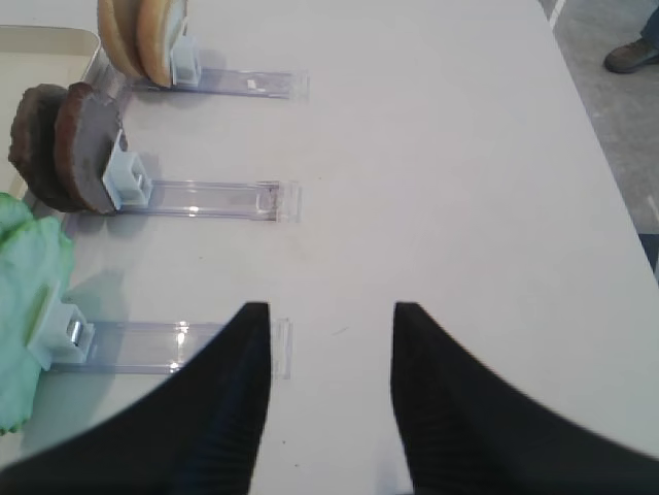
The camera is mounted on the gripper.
Measured against the claw, the lettuce near <26, 300> lies left.
The along-axis distance from the fingertips to the lettuce near <26, 300> works out to 14 centimeters.
